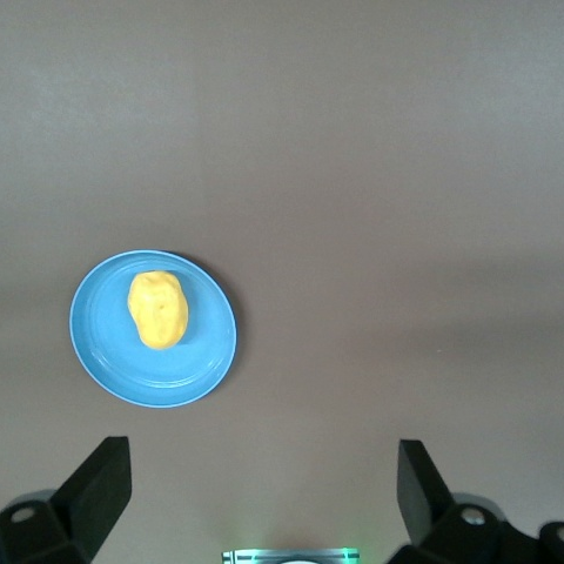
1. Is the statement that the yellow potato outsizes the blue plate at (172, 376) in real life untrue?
yes
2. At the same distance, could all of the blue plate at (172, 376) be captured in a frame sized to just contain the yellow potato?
no
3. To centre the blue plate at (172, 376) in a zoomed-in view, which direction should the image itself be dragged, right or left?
right
